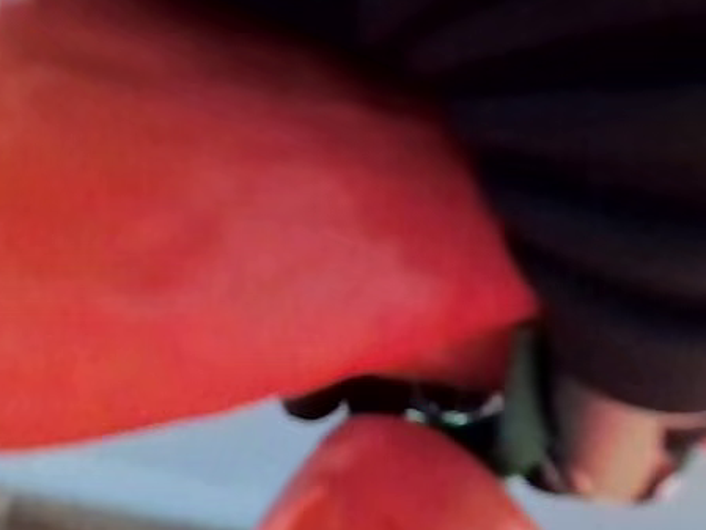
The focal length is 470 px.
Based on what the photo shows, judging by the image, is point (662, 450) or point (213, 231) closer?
point (213, 231)

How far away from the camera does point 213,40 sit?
67 millimetres

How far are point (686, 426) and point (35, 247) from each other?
115 millimetres

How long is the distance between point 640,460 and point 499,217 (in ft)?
0.192

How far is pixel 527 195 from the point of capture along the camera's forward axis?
0.252 feet

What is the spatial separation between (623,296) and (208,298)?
0.063 meters

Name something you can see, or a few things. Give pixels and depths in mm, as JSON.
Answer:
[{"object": "glossy red pepper", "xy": [117, 216], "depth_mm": 63}]

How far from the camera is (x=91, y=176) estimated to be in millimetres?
62

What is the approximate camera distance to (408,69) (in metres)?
0.081

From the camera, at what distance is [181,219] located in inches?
2.60

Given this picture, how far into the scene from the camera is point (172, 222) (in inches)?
2.58

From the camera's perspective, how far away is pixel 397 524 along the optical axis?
0.090m

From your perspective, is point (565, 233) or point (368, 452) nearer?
point (565, 233)

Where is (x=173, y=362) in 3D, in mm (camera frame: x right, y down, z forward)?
(-27, 14, 68)

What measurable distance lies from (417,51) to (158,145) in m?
0.041

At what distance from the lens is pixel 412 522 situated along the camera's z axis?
0.299 feet

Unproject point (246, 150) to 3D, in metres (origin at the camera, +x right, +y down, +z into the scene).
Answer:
(-0.014, -0.015, 0.064)
